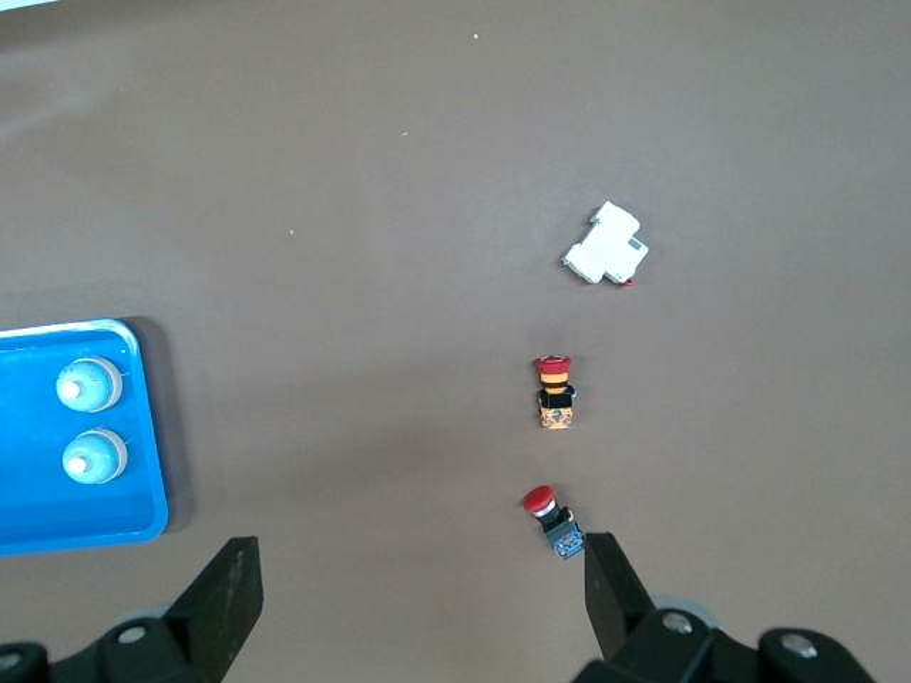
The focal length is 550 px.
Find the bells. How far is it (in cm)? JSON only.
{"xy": [84, 384], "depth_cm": 60.9}
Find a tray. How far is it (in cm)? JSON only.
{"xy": [37, 485], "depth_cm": 66.9}
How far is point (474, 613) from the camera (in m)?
0.661
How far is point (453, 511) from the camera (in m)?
0.648
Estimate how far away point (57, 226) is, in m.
0.634
